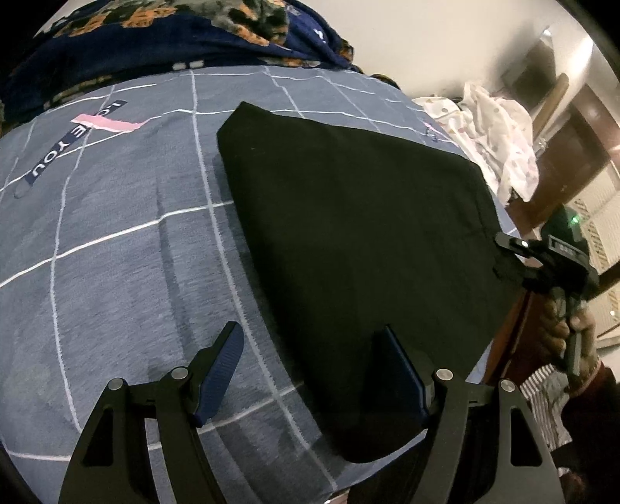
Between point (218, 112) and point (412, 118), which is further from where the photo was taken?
point (412, 118)

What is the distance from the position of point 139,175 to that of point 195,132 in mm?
68

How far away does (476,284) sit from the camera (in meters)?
0.176

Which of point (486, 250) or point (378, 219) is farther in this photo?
point (486, 250)

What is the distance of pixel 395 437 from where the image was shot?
0.098m

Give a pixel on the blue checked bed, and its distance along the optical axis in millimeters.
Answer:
[128,240], 116 millimeters

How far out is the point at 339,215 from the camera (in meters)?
0.145

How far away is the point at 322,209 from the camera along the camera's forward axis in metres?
0.142

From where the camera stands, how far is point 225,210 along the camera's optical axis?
0.151 m

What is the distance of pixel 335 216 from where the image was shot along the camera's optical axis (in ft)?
0.470

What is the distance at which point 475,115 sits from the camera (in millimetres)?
692

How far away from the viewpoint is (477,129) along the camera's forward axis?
0.700 metres

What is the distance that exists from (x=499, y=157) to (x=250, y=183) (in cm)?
100.9

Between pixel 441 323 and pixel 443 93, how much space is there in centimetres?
112.9

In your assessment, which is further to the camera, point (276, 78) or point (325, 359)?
point (276, 78)

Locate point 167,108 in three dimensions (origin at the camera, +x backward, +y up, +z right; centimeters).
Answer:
(-17.8, 16.1, -15.1)

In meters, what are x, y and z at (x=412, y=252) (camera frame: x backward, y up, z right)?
(-0.159, 0.006, 0.072)

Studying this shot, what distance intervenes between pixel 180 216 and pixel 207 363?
10.2 cm
